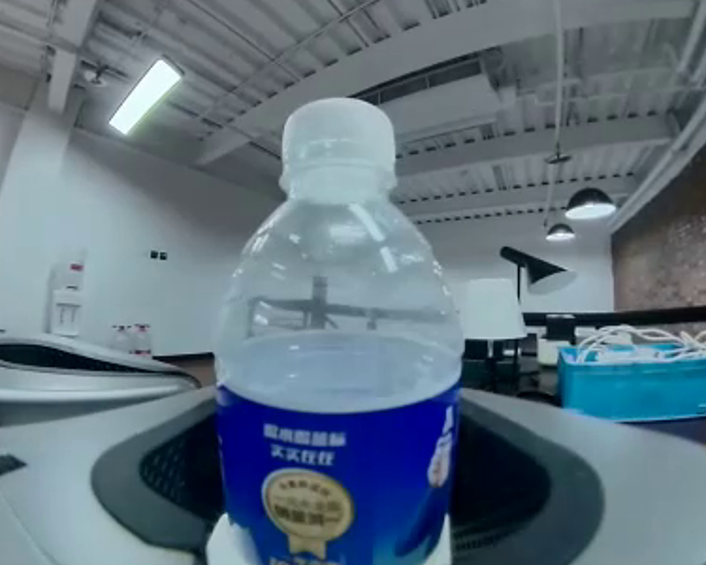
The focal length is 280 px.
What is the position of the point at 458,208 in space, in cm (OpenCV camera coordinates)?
(178.9, -122.3, 451.1)

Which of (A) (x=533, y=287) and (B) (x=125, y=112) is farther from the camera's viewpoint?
(B) (x=125, y=112)

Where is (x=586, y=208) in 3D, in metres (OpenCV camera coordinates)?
(2.131, -0.611, 2.110)

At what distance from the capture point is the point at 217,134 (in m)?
2.747

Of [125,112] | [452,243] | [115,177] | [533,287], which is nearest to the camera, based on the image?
[533,287]

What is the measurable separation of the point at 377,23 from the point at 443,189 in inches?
124.12

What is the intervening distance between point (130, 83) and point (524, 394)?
3.528m

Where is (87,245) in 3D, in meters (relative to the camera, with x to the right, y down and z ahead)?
(-2.652, -0.286, 2.173)

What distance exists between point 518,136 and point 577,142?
629mm

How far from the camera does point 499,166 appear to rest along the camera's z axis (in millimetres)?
3373

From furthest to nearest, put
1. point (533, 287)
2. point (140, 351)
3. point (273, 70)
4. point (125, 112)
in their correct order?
point (140, 351)
point (273, 70)
point (125, 112)
point (533, 287)

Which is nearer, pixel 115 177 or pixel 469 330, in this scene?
pixel 469 330

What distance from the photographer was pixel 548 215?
164.19 inches

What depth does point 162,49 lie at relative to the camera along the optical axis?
1511 millimetres

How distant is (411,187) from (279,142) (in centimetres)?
223.3

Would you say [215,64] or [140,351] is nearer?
[215,64]

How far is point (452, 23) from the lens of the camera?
133.0 cm

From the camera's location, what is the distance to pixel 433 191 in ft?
14.562

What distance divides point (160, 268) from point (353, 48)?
116.48 inches

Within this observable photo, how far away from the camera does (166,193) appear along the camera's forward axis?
2.792 metres

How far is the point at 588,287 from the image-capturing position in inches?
154.55

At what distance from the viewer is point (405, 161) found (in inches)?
131.98

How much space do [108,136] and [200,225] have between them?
58.27 inches
